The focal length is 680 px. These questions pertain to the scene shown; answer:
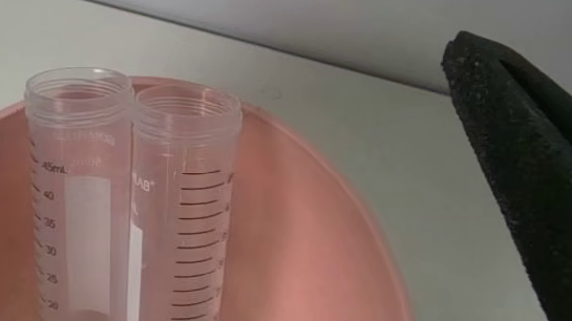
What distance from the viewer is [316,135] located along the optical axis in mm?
288

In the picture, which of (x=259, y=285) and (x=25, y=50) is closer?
(x=259, y=285)

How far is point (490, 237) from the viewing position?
0.283 metres

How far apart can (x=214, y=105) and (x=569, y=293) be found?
0.422ft

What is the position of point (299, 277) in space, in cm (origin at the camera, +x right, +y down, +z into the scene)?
(0.3, 3.7, 22.8)

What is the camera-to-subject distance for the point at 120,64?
29.1 cm

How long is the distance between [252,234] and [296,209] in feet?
0.079

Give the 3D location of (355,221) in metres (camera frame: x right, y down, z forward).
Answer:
(0.018, 0.017, 0.201)

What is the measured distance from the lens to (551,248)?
103 mm

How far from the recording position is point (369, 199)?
281mm

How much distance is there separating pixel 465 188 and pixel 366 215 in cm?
10.2

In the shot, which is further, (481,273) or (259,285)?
(481,273)

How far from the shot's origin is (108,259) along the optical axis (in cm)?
20.6

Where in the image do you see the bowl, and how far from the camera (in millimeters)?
[305, 291], 227 millimeters

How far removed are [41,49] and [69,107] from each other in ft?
0.400

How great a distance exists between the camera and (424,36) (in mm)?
271

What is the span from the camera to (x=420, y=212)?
0.282 meters
